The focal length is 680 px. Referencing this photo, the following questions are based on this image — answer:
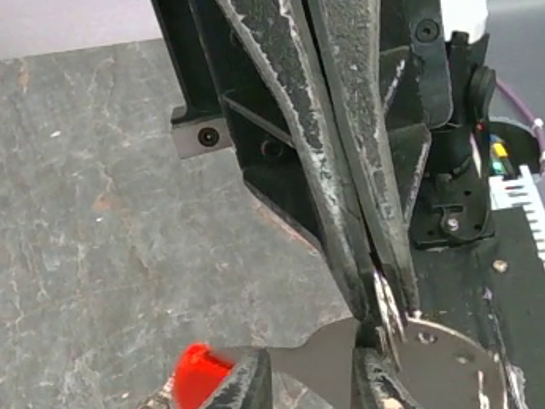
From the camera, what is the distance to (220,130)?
0.196 m

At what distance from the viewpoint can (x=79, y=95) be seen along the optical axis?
30.80 inches

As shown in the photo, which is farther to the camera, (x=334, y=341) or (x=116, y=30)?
(x=116, y=30)

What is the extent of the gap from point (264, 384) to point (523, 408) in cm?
39.5

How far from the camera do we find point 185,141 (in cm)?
19.8

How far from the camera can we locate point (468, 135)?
0.577 metres

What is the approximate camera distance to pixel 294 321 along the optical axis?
54.0cm

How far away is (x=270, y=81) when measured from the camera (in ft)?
0.444

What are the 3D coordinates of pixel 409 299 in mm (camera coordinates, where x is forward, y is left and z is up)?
(124, -26, -18)

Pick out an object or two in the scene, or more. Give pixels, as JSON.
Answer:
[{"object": "silver ring", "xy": [443, 367]}]

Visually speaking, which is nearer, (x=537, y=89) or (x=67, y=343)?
(x=67, y=343)

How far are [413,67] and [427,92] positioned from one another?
0.011 meters

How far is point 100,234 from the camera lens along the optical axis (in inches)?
25.01

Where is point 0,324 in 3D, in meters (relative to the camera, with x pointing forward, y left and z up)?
(0.581, 0.228, -0.102)

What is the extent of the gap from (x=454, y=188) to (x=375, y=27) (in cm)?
46.9

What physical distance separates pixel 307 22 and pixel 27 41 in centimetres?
82.2

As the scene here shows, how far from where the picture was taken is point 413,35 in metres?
0.182

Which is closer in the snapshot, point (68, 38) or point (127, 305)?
point (127, 305)
